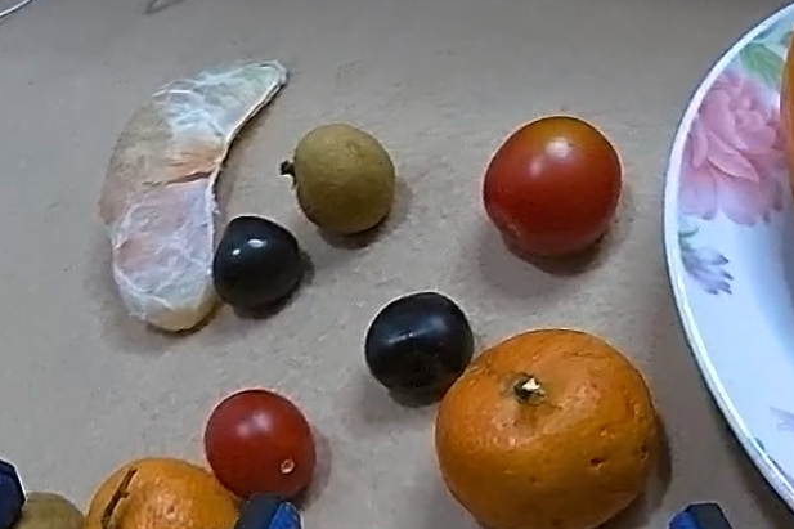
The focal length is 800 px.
Of the two ends of the x-interval covering the peeled citrus segment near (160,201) and the red tomato near (552,178), which, right or left, is set by the red tomato near (552,178)?
A. right
B. left
Answer: A.
Sweeping the gripper from the image's left edge toward its right edge, which object does it meet first, the red tomato near (552,178) or the peeled citrus segment?
A. the peeled citrus segment
B. the red tomato
Answer: A.
